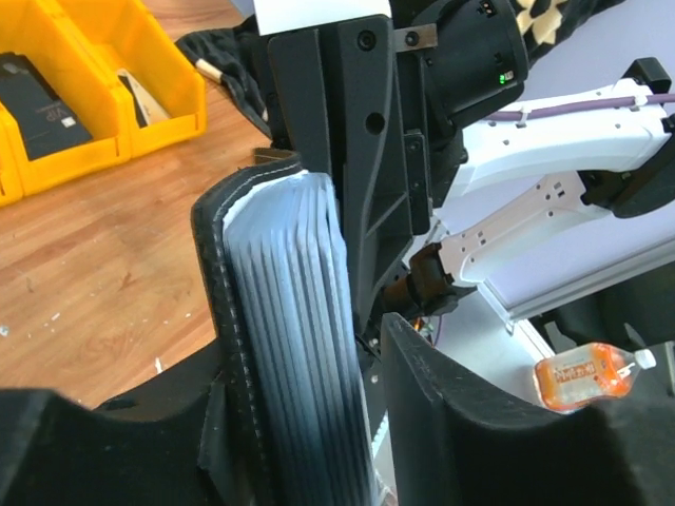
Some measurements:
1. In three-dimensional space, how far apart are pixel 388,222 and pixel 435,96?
around 9.6 cm
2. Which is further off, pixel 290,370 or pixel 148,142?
pixel 148,142
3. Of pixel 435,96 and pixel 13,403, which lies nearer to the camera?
pixel 13,403
